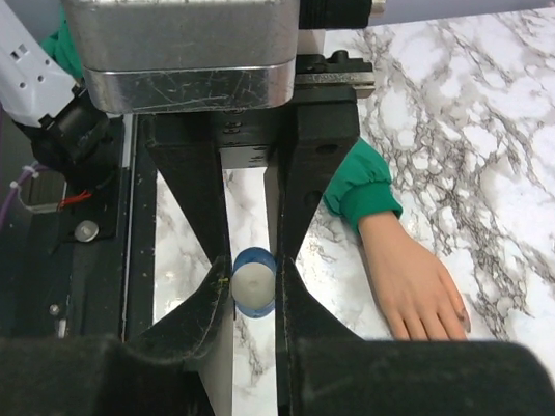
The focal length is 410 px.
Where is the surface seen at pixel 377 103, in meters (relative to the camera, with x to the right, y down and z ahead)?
(0.149, -0.157, 0.611)

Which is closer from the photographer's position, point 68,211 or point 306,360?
point 306,360

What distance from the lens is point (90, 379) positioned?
0.117 feet

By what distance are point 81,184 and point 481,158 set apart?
1.766ft

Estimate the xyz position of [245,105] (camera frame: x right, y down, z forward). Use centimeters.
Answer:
(-0.7, -2.1, 8.3)

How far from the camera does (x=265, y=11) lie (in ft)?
0.231

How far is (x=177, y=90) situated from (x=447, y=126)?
579mm

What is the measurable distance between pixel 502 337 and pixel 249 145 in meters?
0.402

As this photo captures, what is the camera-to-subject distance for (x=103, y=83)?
0.076 meters

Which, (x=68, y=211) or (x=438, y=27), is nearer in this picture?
(x=68, y=211)

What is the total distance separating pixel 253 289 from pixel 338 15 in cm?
8.0

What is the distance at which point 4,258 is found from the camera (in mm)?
502

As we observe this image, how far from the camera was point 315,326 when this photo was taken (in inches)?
3.44

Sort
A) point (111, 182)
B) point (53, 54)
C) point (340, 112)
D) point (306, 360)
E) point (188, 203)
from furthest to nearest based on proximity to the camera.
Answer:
point (53, 54)
point (111, 182)
point (188, 203)
point (340, 112)
point (306, 360)

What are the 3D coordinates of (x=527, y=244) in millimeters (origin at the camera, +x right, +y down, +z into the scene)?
(302, 44, 489)

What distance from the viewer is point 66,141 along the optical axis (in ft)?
1.438

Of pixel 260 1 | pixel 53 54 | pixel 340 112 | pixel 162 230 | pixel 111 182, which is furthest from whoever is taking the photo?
pixel 53 54

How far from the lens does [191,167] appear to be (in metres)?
0.137

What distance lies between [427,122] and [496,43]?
0.221 meters

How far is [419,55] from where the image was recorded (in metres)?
0.659

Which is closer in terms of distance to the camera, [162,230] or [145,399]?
[145,399]

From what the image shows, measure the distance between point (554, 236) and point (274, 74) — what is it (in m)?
0.538

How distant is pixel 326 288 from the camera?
47.1 centimetres
